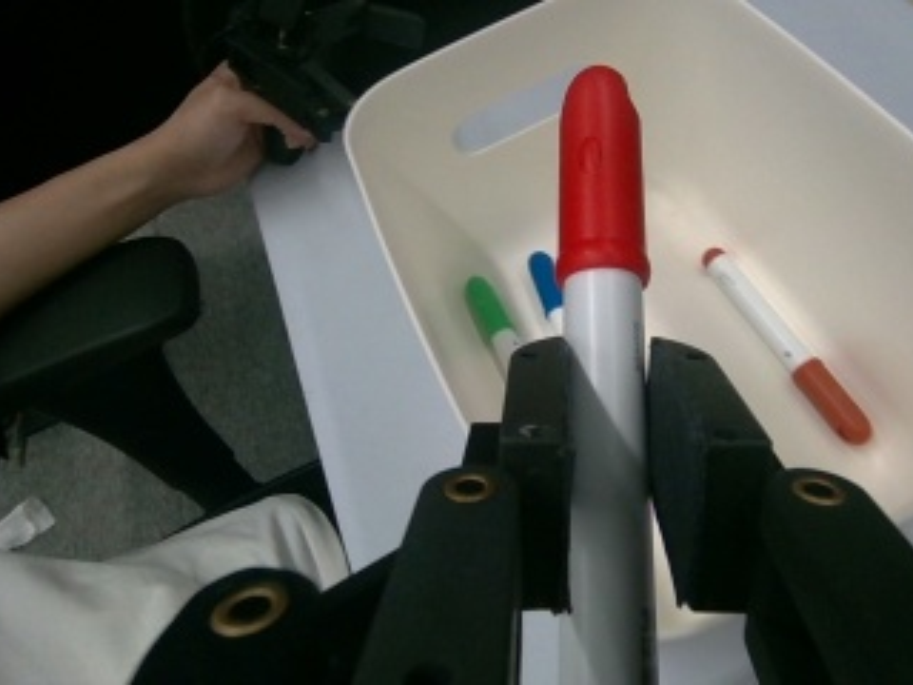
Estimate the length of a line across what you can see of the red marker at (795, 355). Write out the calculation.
Actual span ≈ 13.1 cm
Opposite edges: (710, 248), (863, 440)
Apparent span = √((863 - 710)² + (440 - 248)²) = 246 px
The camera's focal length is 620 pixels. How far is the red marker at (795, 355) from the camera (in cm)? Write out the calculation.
Depth = focal length × actual span / apparent span = 620 × 13.1 / 246 = 33.0 cm
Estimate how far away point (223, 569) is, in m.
0.416
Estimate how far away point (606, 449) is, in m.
0.093
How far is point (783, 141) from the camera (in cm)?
28.4
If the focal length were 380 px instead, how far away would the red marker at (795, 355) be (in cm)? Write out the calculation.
Depth = focal length × actual span / apparent span = 380 × 13.1 / 246 = 20.2 cm
